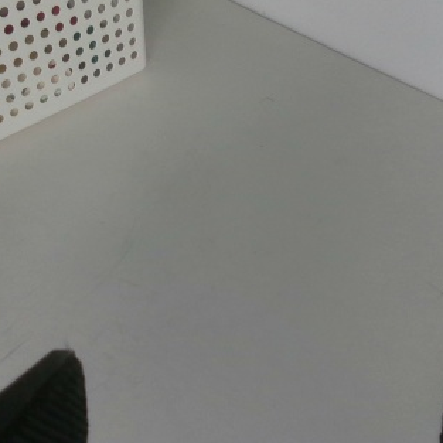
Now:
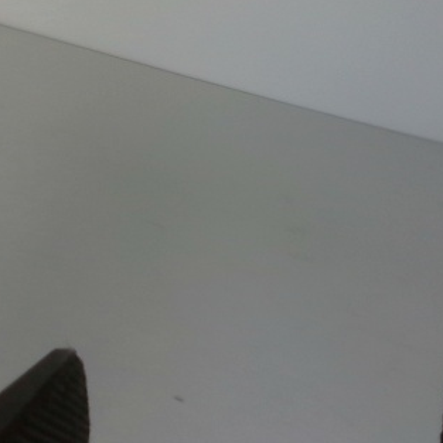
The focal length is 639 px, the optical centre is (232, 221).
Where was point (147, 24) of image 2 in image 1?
out of view
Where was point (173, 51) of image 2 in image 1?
out of view
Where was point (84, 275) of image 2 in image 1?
[354, 321]
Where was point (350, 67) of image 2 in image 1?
out of view
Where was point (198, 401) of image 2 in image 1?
out of view
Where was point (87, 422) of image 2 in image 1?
on the gripper
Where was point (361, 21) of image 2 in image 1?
out of view
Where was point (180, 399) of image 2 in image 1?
out of view
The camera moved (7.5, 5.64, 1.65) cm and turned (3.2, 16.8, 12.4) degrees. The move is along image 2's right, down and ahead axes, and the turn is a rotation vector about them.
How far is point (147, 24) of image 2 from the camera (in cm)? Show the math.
In image 1: out of view, so can't triangulate
Depth by eye ≈ 64.7 cm
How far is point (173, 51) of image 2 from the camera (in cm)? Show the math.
In image 1: out of view, so can't triangulate
Depth by eye ≈ 65.7 cm
